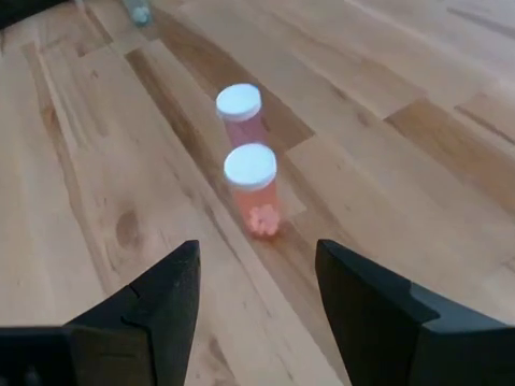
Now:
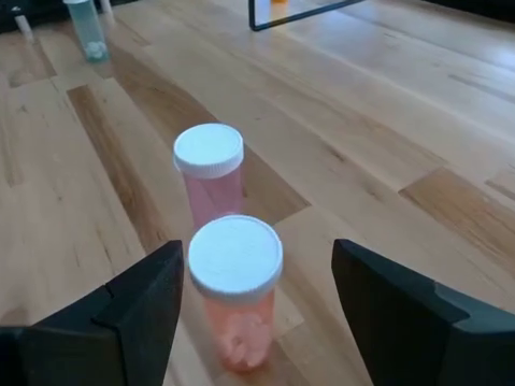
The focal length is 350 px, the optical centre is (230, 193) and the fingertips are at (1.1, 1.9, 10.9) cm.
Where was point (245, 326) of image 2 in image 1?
[264, 212]
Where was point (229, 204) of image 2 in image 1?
[256, 136]
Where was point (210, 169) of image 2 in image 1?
[241, 115]
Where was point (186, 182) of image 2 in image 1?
[225, 124]
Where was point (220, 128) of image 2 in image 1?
[248, 86]
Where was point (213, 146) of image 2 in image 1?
[243, 99]
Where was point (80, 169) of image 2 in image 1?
[147, 119]
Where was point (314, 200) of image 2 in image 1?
[318, 130]
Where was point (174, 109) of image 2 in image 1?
[210, 63]
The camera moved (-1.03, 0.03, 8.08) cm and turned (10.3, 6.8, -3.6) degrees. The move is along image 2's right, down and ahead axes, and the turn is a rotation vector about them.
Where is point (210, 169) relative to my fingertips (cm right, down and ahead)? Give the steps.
Same point in image 1: (241, 115)
Lens distortion: small
Without the rotation = (241, 115) rotated by (-10.3, -6.8, 3.6) degrees = (202, 179)
Parallax in y = 179 − 169 = 10 px
Pixels from centre = 179 − 193 = -14 px
Depth = (focal length × move down − pixels from centre × move ahead) / parallax = (350 × 0.03 − (-14) × 8.08) / 10 = (10.5 − (-113.12)) / 10 = 123.62 / 10 = 12.4 cm
Right of the camera = (x − centre x) × depth / focal length = (210 − 230) × 12.4 / 350 = -0.7 cm
Down from the camera = (y − centre y) × depth / focal length = (169 − 193) × 12.4 / 350 = -0.9 cm
Offset = (right, down, depth) − fingertips = (-0.7, -0.9, 12.4) − (1.1, 1.9, 10.9) = (-1.8, -2.8, 1.5) cm
Is that point where the fingertips would close? no
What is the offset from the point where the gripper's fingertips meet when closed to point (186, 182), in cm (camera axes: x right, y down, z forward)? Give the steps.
Same point in image 1: (225, 124)
Lens distortion: small
Without the rotation = (225, 124) rotated by (-10.3, -6.8, 3.6) degrees = (186, 186)
Parallax in y = 186 − 182 = 4 px, too small to triangulate
Estimated depth ≈ 13.6 cm
Right of the camera = (x − centre x) × depth / focal length = (186 − 230) × 13.6 / 350 = -1.7 cm
Down from the camera = (y − centre y) × depth / focal length = (182 − 193) × 13.6 / 350 = -0.4 cm
Offset = (right, down, depth) − fingertips = (-1.7, -0.4, 13.6) − (1.1, 1.9, 10.9) = (-2.8, -2.3, 2.7) cm
Is that point where the fingertips would close? no
